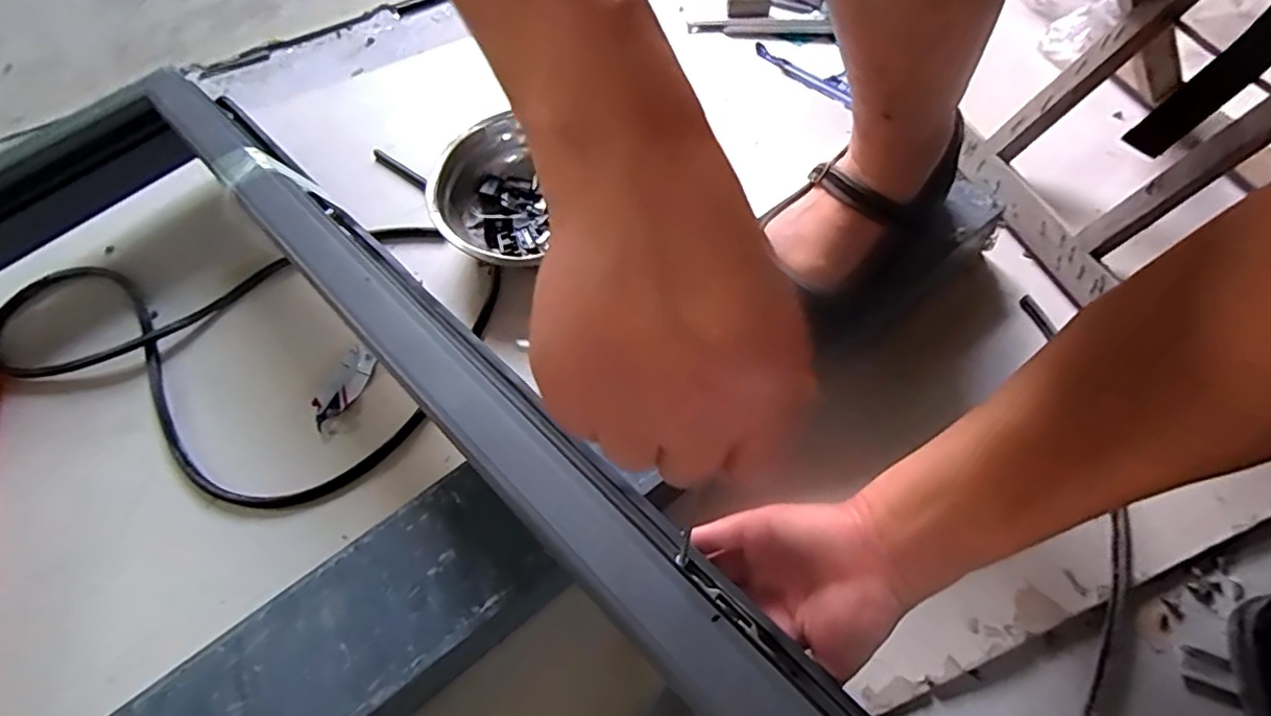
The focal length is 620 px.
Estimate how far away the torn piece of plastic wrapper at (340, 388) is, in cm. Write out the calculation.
Edges: (372, 353), (316, 428)
Actual size ≈ 8.1 cm
Apparent size = √((372 - 316)² + (428 - 353)²) = 94 px
Distance = focal length × actual size / apparent size = 620 × 8.1 / 94 = 53.4 cm
